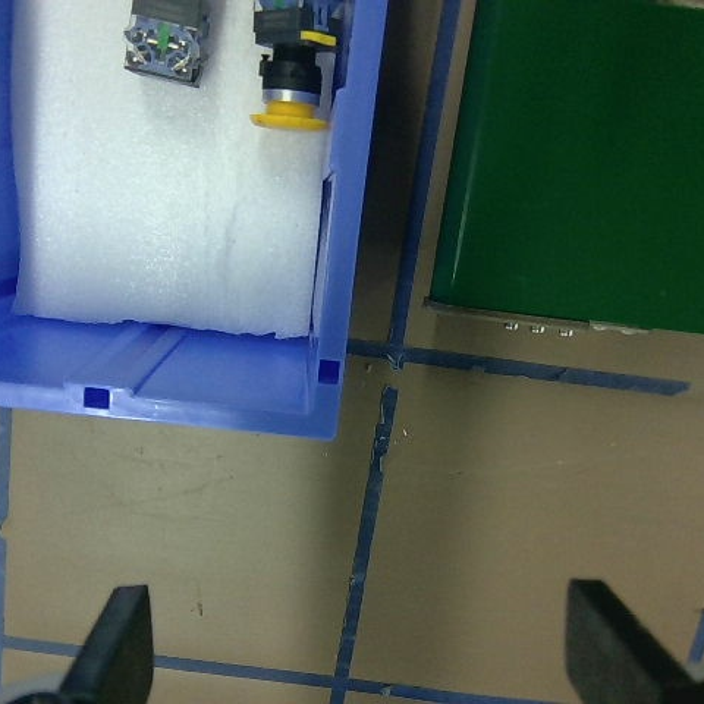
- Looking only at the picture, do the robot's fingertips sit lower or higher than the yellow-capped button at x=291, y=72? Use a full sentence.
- In the picture, the robot's fingertips appear lower than the yellow-capped button at x=291, y=72.
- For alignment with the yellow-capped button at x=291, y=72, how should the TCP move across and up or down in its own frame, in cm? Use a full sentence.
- To center the yellow-capped button at x=291, y=72 on the tool axis, the gripper moves 1.8 centimeters to the left and 17.4 centimeters up.
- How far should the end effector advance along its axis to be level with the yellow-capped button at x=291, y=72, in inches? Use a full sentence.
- The fingertips would draw level with the yellow-capped button at x=291, y=72 after a forward move of 7.5 inches.
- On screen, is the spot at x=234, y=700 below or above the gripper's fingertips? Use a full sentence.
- The spot at x=234, y=700 appears below the gripper's fingertips in the 2D image.
